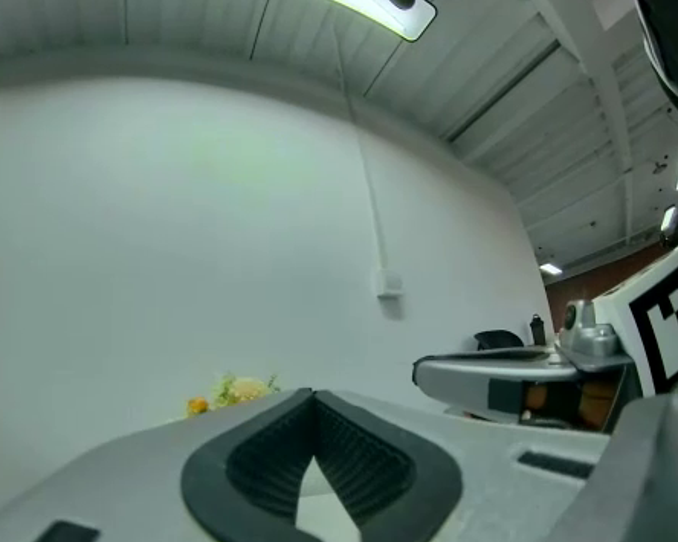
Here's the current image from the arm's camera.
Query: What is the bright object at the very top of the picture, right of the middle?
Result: It is a ceiling light.
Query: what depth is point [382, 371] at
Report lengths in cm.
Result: 64 cm
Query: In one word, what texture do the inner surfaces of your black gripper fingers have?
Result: Ridged
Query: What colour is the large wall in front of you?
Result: The wall is white.
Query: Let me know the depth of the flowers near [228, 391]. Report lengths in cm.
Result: 29 cm
